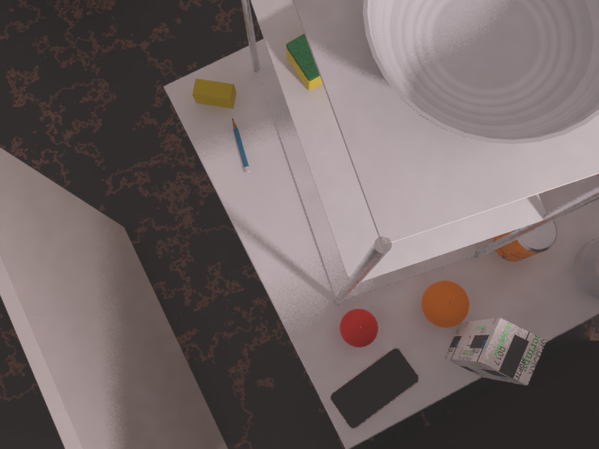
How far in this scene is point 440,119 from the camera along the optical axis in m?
0.437

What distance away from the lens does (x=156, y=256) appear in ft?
5.989

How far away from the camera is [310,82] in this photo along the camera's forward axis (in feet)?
2.547

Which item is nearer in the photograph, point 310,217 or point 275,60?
point 275,60

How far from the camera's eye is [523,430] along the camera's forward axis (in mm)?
1265

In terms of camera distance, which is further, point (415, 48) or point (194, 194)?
point (194, 194)

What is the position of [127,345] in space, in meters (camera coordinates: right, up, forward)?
(-0.344, -0.242, 1.259)

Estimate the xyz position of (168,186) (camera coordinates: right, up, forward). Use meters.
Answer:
(-0.388, 0.112, 1.864)

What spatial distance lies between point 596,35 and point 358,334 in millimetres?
644

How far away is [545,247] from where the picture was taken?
37.95 inches

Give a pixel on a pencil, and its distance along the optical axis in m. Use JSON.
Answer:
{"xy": [240, 147], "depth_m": 1.115}

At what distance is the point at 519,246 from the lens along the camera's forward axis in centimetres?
97.9

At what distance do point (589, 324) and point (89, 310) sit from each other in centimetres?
137.1

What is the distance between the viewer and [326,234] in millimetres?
1087

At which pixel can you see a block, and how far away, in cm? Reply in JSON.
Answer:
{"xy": [214, 93], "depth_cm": 109.9}

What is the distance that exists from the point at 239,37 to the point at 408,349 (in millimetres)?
1251

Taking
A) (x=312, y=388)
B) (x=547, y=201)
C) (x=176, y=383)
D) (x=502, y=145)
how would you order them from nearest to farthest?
(x=502, y=145), (x=547, y=201), (x=176, y=383), (x=312, y=388)

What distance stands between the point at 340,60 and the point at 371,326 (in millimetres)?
615

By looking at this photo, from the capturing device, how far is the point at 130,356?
124.1cm
